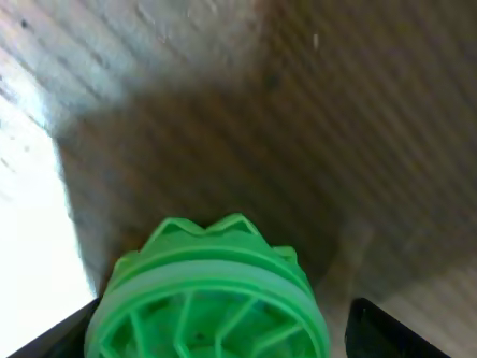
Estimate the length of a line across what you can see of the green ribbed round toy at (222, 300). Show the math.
True size ≈ 4.2 cm
Endpoints: (102, 300), (315, 300)
Size in the image = 315 − 102 = 213 px
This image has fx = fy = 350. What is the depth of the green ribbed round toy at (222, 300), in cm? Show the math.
Depth = focal length × true size ÷ size in the image = 350 × 4.2 ÷ 213 = 6.9 cm
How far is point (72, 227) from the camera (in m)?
0.08
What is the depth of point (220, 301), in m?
0.07
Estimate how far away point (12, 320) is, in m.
0.10
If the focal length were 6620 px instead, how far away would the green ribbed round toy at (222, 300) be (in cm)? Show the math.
Depth = focal length × true size ÷ size in the image = 6620 × 4.2 ÷ 213 = 130.5 cm
